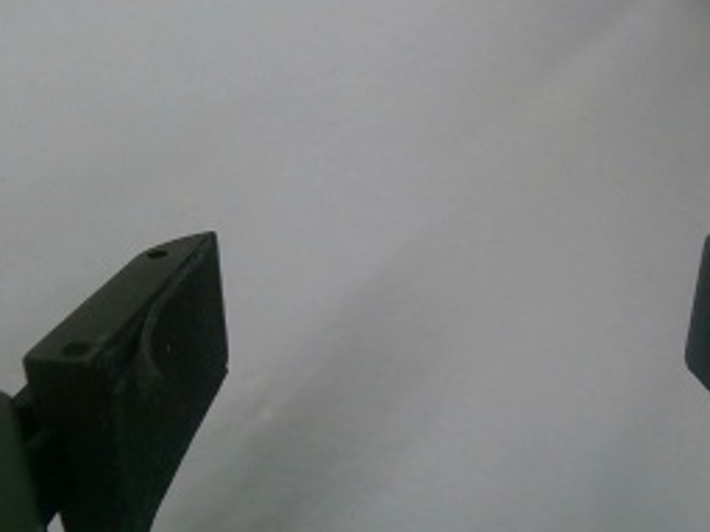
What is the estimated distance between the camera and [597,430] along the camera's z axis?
0.163m

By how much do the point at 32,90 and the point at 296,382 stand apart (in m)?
0.120

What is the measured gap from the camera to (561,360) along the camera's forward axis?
172mm

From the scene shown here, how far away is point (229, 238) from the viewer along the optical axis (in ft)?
0.566

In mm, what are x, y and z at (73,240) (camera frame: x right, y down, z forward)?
(-73, -7, 163)

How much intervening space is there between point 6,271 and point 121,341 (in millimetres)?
105

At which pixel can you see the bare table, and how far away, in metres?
[432, 135], 0.207 metres

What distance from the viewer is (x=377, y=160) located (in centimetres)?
19.7

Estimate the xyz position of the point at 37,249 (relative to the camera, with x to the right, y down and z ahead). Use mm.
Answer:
(-81, -4, 160)

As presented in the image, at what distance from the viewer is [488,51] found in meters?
0.236

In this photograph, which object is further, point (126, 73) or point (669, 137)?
point (669, 137)

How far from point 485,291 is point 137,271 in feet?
0.382

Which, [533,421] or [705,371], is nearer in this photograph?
[705,371]

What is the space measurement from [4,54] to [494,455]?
18.6 cm

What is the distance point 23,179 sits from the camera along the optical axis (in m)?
0.170

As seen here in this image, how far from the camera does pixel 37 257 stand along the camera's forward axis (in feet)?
0.522

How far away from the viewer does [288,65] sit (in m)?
0.211

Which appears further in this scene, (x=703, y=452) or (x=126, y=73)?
(x=126, y=73)
